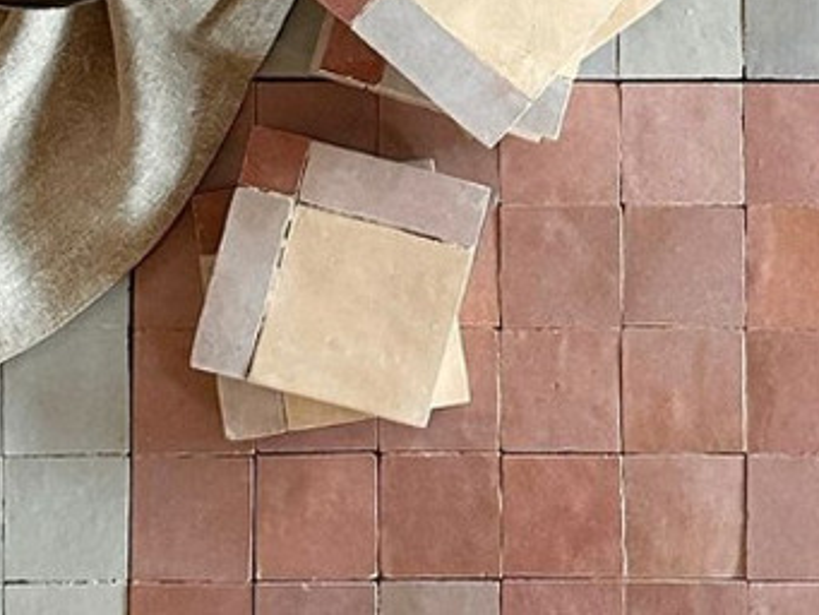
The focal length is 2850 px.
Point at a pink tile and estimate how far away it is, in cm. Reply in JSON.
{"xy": [680, 142], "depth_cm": 116.3}
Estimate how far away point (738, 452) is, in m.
1.16
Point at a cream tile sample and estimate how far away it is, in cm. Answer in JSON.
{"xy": [361, 315], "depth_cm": 112.2}
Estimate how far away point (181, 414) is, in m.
1.16
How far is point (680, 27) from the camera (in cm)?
116.2
